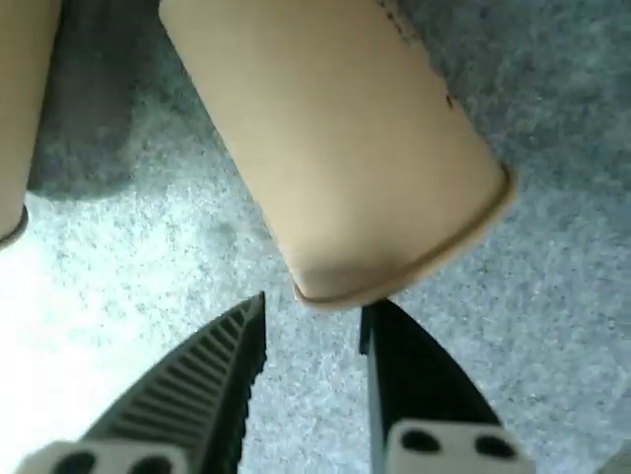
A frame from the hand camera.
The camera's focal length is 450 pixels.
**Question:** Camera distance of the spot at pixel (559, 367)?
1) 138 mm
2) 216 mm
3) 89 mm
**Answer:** 2

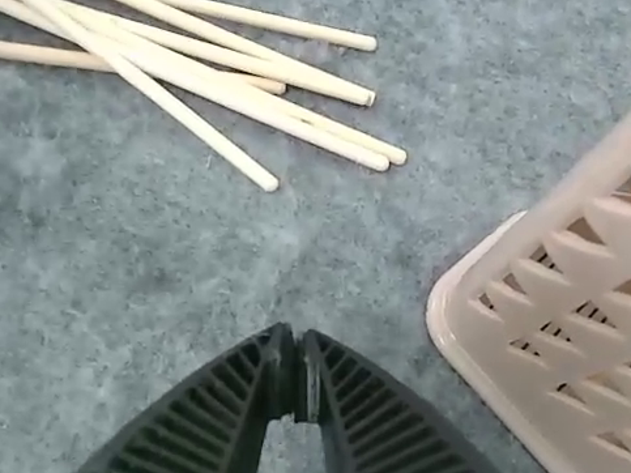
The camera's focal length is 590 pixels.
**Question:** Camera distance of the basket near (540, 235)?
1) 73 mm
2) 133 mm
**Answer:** 2

